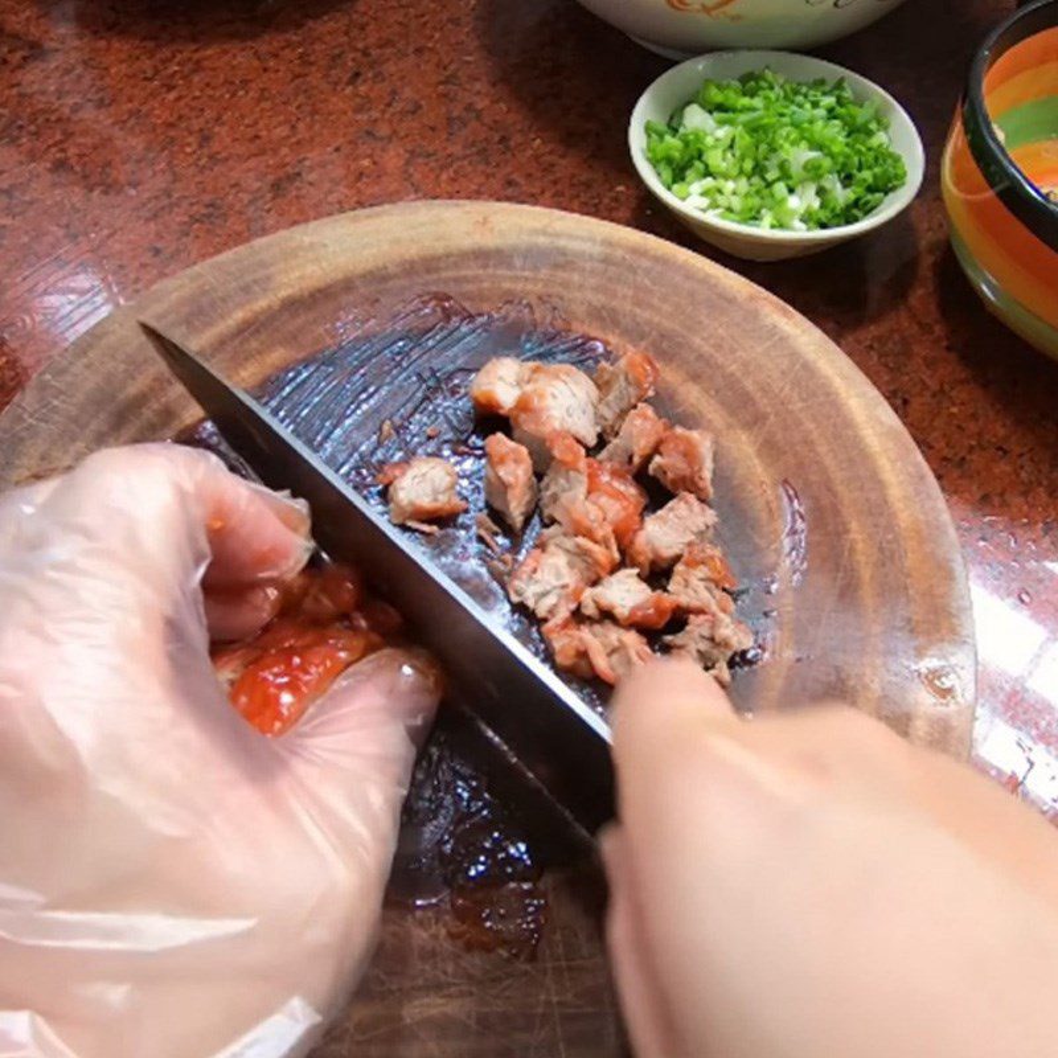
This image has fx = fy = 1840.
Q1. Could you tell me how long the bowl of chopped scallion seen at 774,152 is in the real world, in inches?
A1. 4.1

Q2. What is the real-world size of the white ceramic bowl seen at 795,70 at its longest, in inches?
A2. 4.2

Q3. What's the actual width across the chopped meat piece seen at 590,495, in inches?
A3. 1.0

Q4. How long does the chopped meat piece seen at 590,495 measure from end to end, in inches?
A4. 1.5

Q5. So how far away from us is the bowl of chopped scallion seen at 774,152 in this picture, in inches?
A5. 25.5

